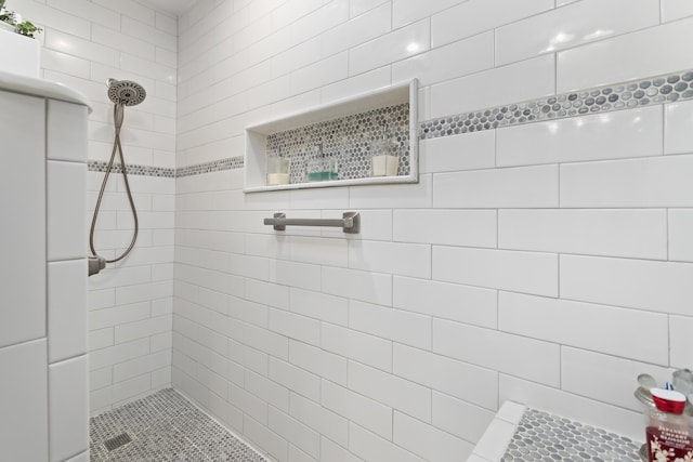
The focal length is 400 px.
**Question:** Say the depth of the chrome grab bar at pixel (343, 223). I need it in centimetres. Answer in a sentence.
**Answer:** The depth of the chrome grab bar at pixel (343, 223) is 117.8 cm.

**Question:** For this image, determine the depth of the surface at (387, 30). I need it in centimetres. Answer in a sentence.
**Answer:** The surface at (387, 30) has a depth from the camera of 113.3 cm.

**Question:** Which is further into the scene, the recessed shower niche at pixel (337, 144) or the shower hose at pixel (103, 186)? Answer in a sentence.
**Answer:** Depth comparison of the recessed shower niche at pixel (337, 144) and the shower hose at pixel (103, 186): the farther is the shower hose.

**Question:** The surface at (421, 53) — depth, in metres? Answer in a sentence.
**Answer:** Measured from the camera, the surface at (421, 53) is 1.067 m away.

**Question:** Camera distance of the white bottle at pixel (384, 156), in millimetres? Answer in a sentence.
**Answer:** The white bottle at pixel (384, 156) appears at a camera distance of 1160 mm.

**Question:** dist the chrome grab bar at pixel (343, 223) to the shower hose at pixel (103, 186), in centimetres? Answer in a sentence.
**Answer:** The straight-line distance between the chrome grab bar at pixel (343, 223) and the shower hose at pixel (103, 186) is 121.4 cm.

